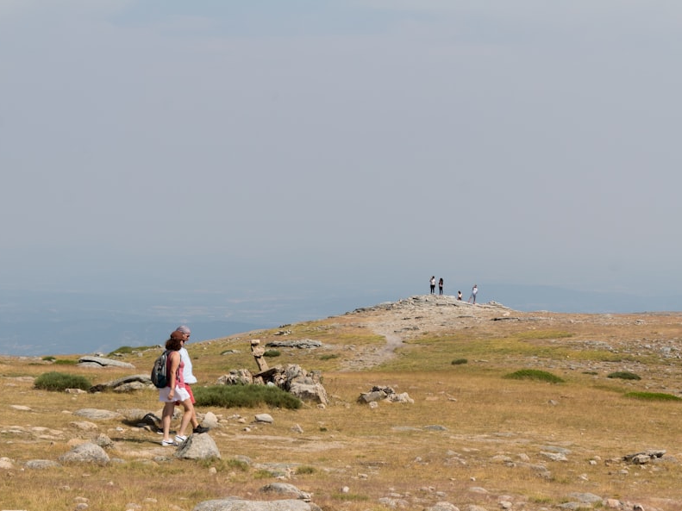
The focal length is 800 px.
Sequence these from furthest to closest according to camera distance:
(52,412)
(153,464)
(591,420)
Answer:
1. (591,420)
2. (52,412)
3. (153,464)

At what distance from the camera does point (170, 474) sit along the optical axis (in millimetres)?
17836

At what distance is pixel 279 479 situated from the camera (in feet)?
58.4

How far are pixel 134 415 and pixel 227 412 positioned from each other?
17.6 ft

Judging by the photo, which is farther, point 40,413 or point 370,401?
point 370,401

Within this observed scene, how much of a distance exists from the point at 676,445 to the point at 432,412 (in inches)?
413

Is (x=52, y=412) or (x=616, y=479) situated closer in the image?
(x=616, y=479)

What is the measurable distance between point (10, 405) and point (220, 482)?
580 inches

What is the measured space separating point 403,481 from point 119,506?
7589mm

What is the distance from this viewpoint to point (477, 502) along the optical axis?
54.0 ft

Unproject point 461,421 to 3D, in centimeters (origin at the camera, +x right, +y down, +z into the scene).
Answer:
(501, 691, 3310)

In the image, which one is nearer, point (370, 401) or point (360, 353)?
point (370, 401)

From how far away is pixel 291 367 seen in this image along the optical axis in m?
39.2

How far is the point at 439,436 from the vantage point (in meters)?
28.7

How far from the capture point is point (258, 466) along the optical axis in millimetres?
19912

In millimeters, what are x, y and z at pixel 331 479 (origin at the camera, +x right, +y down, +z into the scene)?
(-222, 5265, 18752)

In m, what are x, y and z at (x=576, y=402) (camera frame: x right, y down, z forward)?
(12.14, 7.61, 41.06)

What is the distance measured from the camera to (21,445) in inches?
794

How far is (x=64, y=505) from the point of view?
13752 millimetres

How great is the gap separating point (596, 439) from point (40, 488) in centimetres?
2180

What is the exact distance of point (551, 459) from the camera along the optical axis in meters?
24.8

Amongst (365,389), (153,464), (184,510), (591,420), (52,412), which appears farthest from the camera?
(365,389)

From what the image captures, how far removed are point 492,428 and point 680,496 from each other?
1255 centimetres
